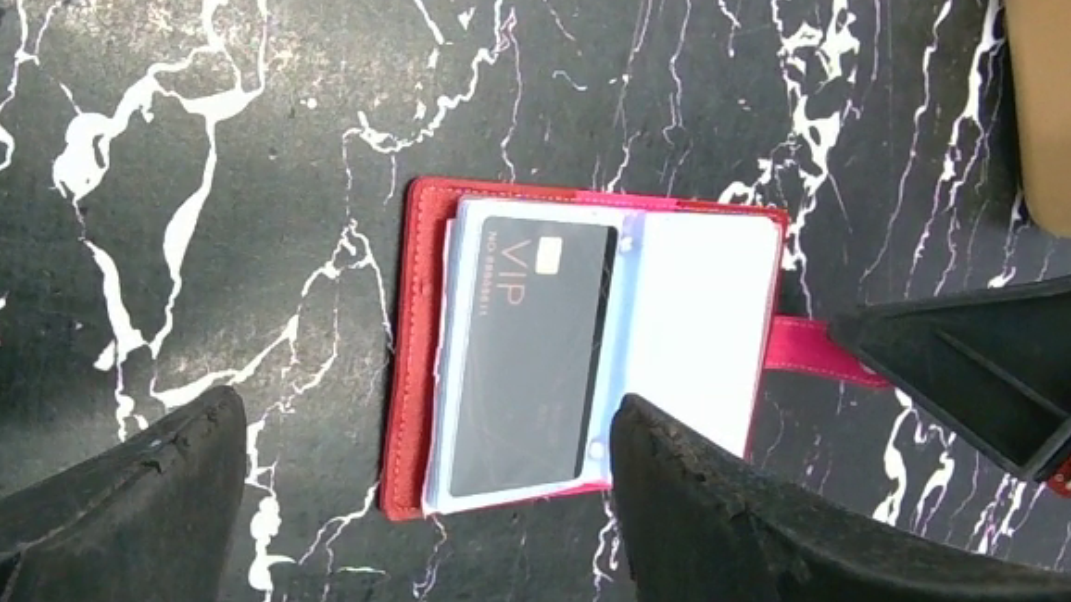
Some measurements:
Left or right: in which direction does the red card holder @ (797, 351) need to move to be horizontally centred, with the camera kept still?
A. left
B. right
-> A
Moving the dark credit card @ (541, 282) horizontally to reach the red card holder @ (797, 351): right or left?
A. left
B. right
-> B
